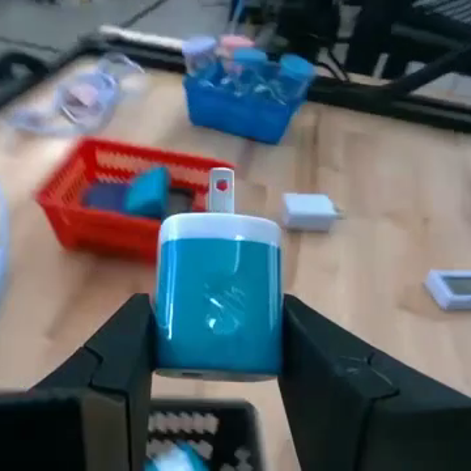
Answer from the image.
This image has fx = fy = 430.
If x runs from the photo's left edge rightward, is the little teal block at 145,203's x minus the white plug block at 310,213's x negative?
Yes.

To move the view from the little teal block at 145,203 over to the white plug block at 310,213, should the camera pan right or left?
Right.

